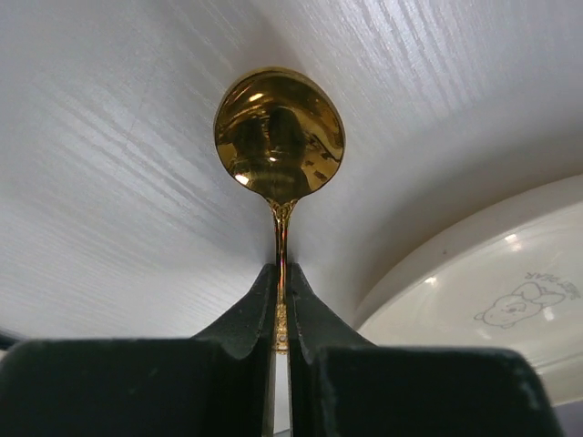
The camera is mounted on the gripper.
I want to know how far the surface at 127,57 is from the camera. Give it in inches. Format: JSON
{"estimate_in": 3}
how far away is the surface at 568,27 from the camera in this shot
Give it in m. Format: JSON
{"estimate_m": 0.10}
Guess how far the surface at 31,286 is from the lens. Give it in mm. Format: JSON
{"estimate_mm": 147}
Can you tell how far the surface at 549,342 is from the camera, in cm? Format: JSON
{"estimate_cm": 22}
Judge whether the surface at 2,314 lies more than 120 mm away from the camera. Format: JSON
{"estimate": true}
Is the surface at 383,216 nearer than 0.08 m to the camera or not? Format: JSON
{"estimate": false}
